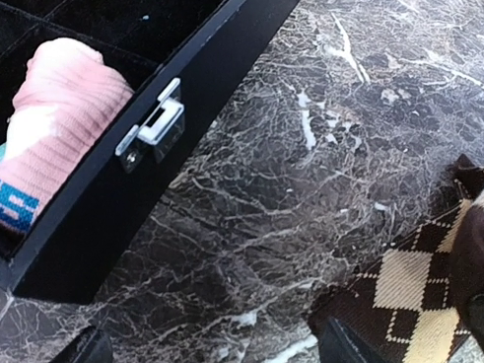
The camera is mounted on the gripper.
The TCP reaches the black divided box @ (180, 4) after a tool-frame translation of 2.0 cm left, 9.6 cm up and 16.1 cm forward.
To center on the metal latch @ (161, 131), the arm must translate left.
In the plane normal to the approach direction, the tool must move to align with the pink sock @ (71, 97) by 5.3 cm left and 5.9 cm up.
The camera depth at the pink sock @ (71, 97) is 11.7 cm.
